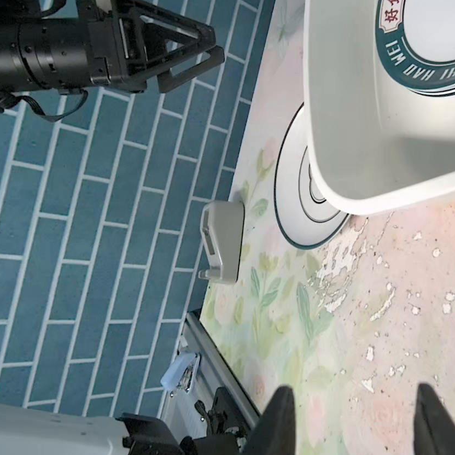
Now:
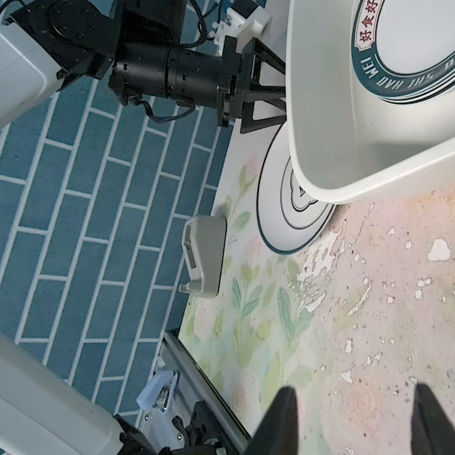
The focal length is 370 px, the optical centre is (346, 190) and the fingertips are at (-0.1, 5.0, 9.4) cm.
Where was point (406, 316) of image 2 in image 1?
[433, 331]
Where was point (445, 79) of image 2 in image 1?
out of view
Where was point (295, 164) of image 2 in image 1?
[314, 164]
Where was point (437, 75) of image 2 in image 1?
out of view
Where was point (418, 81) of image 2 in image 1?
[452, 72]
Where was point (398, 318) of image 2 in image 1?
[424, 331]
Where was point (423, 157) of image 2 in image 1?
[453, 177]
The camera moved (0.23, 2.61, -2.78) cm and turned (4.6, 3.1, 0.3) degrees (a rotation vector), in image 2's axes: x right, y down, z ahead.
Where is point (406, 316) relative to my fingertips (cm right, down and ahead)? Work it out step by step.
Match in image 1: (433, 331)
Lens distortion: small
With the camera's turn undone = (433, 331) rotated by (-4.6, -3.1, -0.3) degrees = (416, 364)
Shift in y = 364 - 316 = 48 px
Pixels from centre = 364 - 190 = 174 px
Depth = (focal length * move down - pixels from centre * move ahead) / shift = (370 * 2.61 - 174 * (-2.78)) / 48 = (965.7 - (-483.72)) / 48 = 1449.42 / 48 = 30.2 cm
Right of the camera ≈ 4.9 cm
Down from the camera ≈ 9.6 cm
Offset = (right, down, depth) - fingertips = (4.9, 9.6, 30.2) - (-0.1, 5.0, 9.4) = (5.0, 4.6, 20.8) cm
Would closing now pinch that exact spot? no
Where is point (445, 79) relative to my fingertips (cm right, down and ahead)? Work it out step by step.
Match in image 1: out of view, so can't triangulate
Estimated depth ≈ 28.8 cm
Right of the camera ≈ 7.7 cm
Down from the camera ≈ -8.2 cm
Offset = (right, down, depth) - fingertips = (7.7, -8.2, 28.8) - (-0.1, 5.0, 9.4) = (7.8, -13.2, 19.4) cm
Would closing now pinch that exact spot? no
